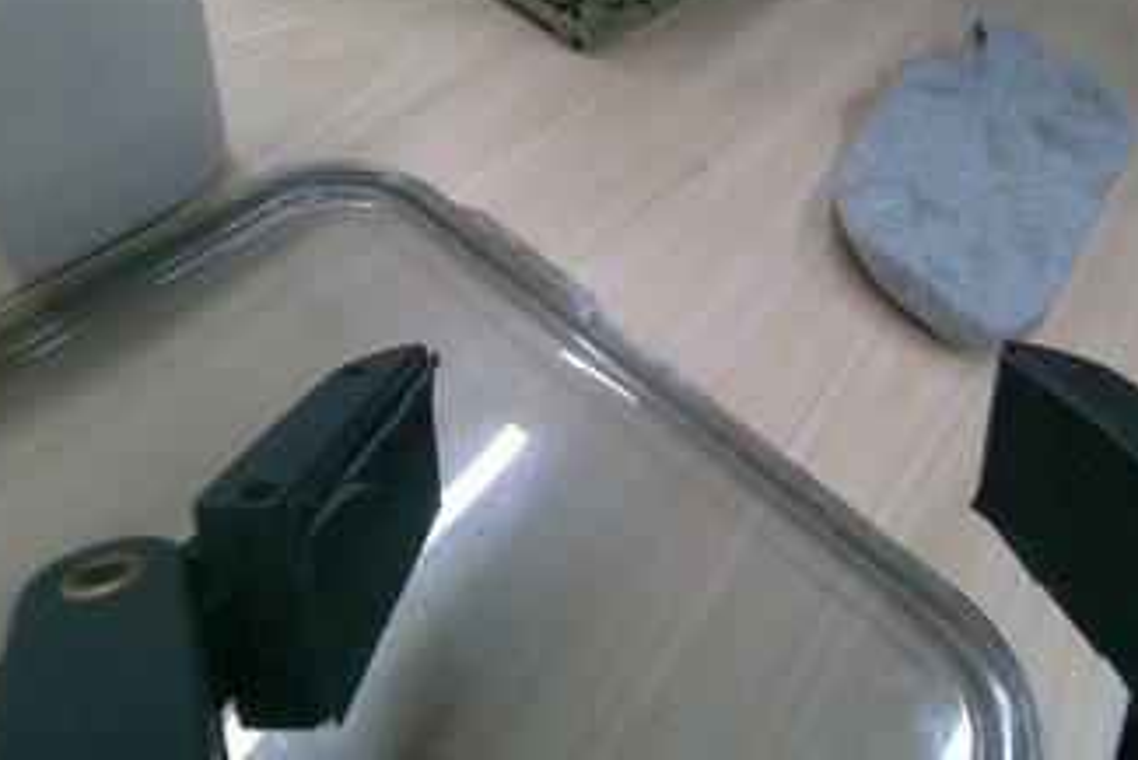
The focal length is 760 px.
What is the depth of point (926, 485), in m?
0.174
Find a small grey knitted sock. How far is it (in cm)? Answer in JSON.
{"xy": [996, 138], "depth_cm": 24.5}
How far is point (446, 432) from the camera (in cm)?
15.3
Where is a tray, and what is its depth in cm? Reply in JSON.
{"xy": [660, 611], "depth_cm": 14.3}
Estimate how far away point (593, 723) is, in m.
0.130
